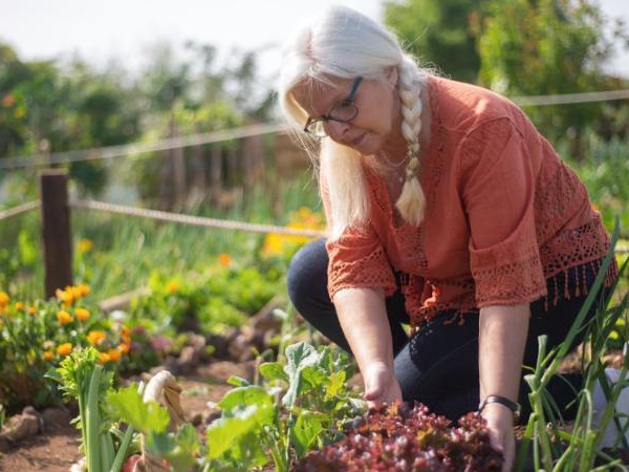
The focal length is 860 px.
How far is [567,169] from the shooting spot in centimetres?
207

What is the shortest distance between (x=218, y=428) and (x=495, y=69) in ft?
22.3

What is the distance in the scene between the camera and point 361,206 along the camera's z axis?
2069 mm

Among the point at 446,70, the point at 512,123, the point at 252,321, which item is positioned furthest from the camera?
the point at 446,70

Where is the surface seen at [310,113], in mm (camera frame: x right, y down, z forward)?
(-8, -266, 1880)

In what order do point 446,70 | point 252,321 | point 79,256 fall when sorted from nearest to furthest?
point 252,321 → point 79,256 → point 446,70

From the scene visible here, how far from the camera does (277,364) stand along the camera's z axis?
1.87m

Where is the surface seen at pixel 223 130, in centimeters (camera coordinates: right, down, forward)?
(-90, -104, 856)

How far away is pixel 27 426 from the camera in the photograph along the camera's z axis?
265cm

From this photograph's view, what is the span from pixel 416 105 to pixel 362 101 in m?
0.13

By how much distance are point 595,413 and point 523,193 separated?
0.57 m

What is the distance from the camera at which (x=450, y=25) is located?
46.0 ft

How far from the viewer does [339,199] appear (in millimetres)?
2087

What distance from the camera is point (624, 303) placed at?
1.59m

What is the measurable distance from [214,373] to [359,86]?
74.5 inches

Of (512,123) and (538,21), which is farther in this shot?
(538,21)

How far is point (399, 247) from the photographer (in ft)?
6.87

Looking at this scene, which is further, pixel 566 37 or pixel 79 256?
pixel 566 37

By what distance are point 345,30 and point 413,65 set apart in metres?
0.20

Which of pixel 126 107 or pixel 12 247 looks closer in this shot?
pixel 12 247

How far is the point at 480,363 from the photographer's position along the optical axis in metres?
1.71

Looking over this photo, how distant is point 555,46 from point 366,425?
6.26 m

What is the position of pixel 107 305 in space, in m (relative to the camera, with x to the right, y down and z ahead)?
(-1.00, 0.34, 4.20)
